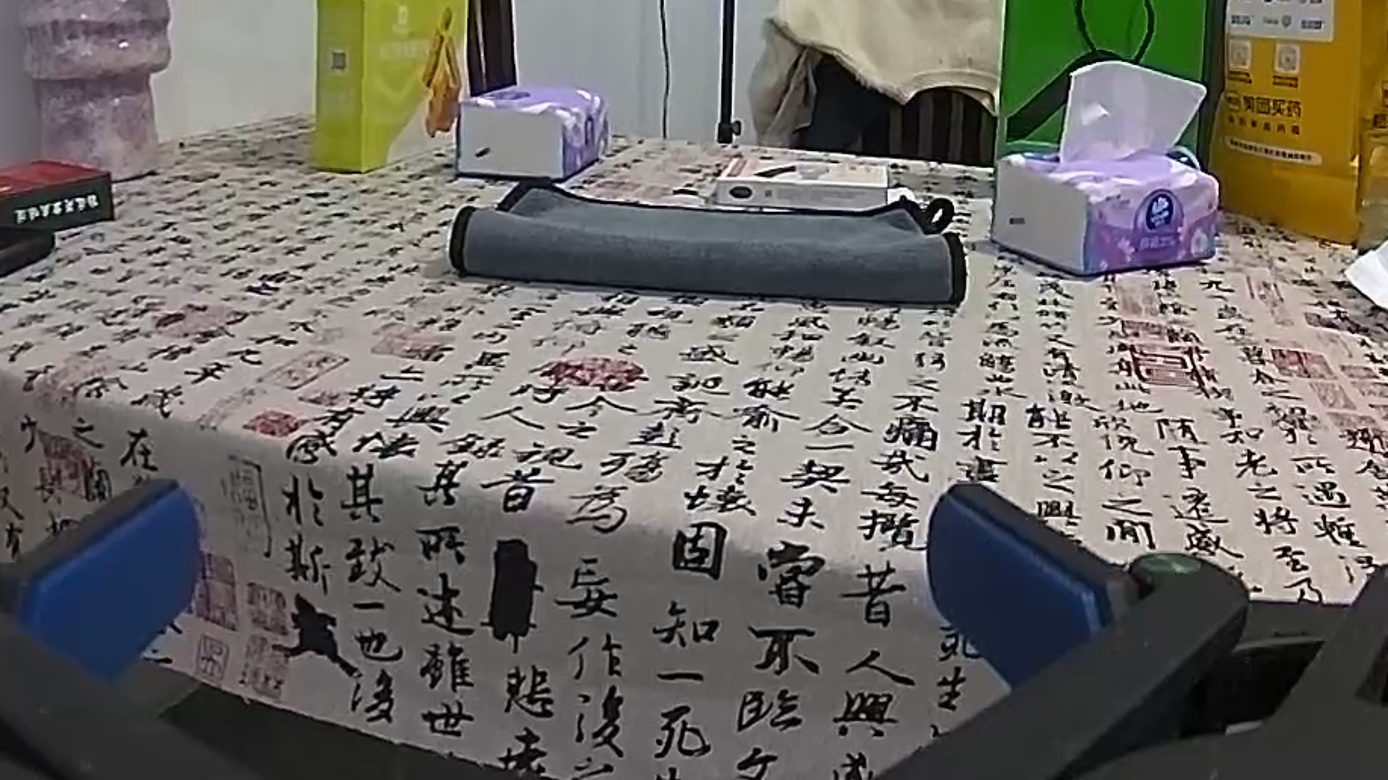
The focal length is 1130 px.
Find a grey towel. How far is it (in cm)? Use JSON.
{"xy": [543, 230], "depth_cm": 65.6}
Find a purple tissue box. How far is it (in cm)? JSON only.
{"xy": [1148, 209], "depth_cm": 67.2}
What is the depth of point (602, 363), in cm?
52.5
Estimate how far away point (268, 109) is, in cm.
132.3
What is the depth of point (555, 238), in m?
0.651
